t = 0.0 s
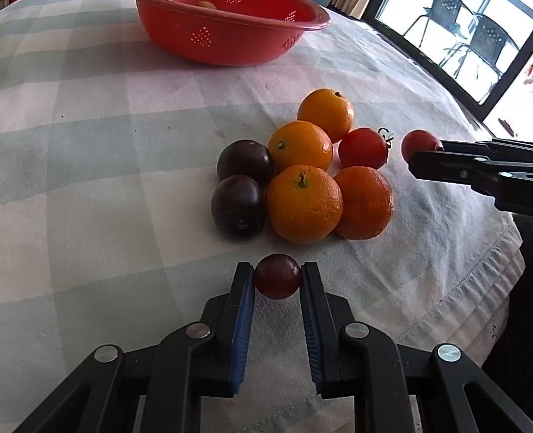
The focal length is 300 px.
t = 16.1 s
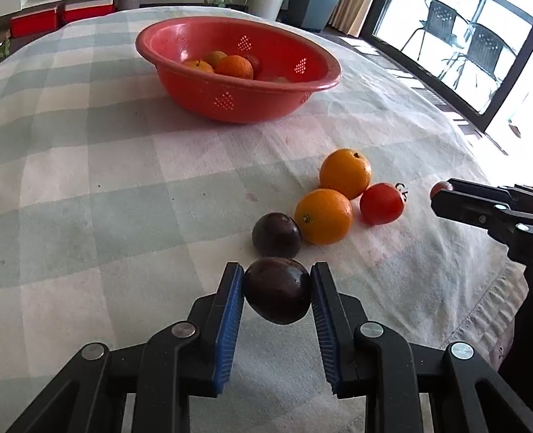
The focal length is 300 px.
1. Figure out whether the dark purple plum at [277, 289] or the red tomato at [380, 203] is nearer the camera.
the dark purple plum
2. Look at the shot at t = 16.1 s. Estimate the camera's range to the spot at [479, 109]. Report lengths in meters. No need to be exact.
1.77 m
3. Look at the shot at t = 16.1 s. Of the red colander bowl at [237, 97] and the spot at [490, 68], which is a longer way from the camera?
the spot at [490, 68]
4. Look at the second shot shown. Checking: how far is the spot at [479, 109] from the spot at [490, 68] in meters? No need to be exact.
0.36 m
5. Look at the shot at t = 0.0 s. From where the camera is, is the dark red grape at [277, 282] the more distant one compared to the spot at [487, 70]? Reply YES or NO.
NO
